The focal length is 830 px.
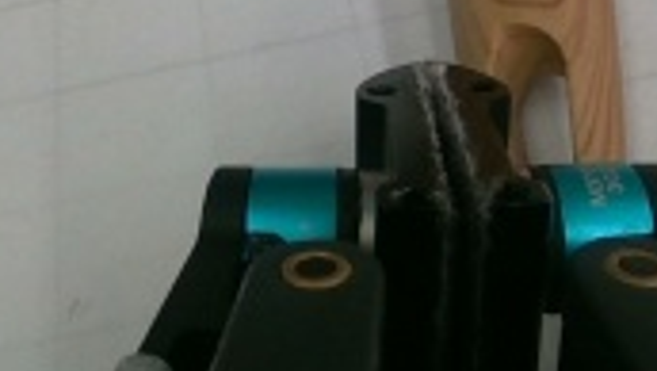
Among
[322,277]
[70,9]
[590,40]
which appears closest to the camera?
[322,277]

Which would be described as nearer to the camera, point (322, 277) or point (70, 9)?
point (322, 277)

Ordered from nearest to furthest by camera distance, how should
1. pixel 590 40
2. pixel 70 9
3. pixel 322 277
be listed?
pixel 322 277, pixel 590 40, pixel 70 9

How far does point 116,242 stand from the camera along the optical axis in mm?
117

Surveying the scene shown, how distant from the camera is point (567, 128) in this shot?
0.10 m

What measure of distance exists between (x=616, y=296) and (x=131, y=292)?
6.8 centimetres

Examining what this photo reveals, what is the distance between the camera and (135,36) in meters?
0.13

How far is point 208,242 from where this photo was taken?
8.2 cm

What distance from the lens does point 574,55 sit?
9.0 centimetres

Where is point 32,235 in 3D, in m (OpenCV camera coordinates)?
(-0.042, 0.007, 0.119)

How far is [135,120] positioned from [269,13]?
27 mm

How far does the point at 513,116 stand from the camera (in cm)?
9.3

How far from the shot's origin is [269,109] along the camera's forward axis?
0.402 ft

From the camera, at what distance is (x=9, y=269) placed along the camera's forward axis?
0.385 ft

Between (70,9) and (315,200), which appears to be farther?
(70,9)

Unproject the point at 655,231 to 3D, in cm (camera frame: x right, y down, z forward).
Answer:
(3.0, 0.4, 7.7)

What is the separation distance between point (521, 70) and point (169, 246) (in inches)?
2.10

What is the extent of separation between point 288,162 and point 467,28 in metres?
0.04

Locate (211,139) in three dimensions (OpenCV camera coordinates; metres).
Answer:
(-0.017, -0.007, 0.122)

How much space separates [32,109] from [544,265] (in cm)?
8.6

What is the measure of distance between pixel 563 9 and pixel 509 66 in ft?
0.04

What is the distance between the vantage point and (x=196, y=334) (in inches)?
2.92
